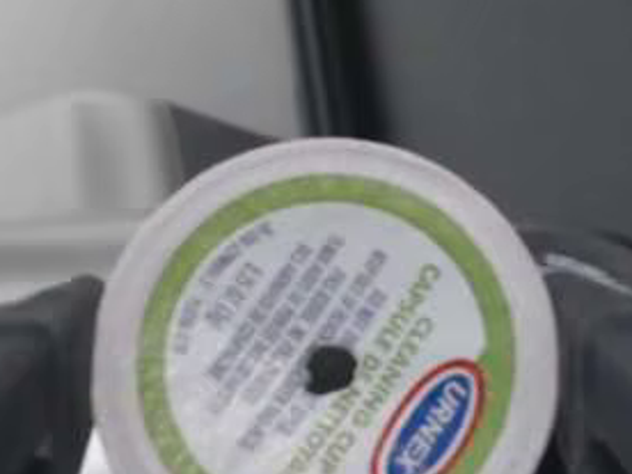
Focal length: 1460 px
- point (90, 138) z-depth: 34.7 centimeters
